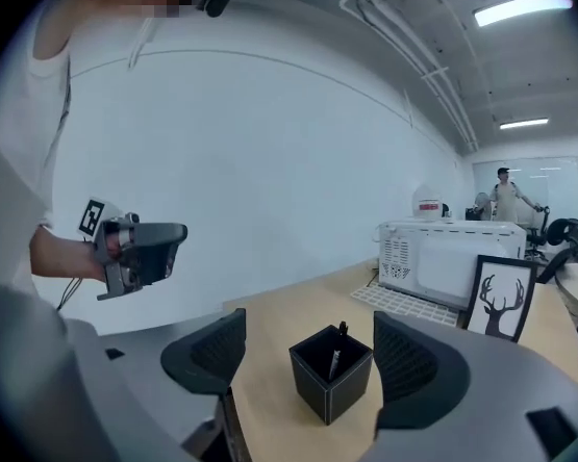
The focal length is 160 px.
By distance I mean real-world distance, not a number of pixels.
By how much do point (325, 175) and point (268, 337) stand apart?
35.99 inches

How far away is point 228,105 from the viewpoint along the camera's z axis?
695mm

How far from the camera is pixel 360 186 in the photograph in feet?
3.564

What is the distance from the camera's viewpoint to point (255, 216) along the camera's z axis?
31.53 inches

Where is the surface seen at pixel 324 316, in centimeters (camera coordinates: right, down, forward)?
(10.7, 26.8, 44.4)

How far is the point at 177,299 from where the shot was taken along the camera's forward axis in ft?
2.161

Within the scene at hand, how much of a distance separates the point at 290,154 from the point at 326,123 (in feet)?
1.301

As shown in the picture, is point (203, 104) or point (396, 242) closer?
point (396, 242)

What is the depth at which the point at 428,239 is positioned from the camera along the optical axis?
0.369 meters

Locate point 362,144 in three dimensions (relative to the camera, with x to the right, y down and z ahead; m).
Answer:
(0.576, -0.700, 1.083)

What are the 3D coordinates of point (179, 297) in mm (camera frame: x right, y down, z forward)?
(-541, 318, 664)

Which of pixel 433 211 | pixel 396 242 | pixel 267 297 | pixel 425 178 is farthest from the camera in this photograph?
pixel 425 178

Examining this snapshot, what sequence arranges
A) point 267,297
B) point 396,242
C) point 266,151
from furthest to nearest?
point 266,151 > point 267,297 > point 396,242

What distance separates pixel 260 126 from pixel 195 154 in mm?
374

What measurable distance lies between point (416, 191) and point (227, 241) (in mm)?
1892

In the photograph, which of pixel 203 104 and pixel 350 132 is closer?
pixel 203 104

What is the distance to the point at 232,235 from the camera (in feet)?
2.496

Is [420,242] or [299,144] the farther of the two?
[299,144]

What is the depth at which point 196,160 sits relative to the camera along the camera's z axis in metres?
0.666

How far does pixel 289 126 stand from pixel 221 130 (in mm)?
384

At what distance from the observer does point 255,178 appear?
787mm

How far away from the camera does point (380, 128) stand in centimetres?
117.3

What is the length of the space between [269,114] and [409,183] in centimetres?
156.0
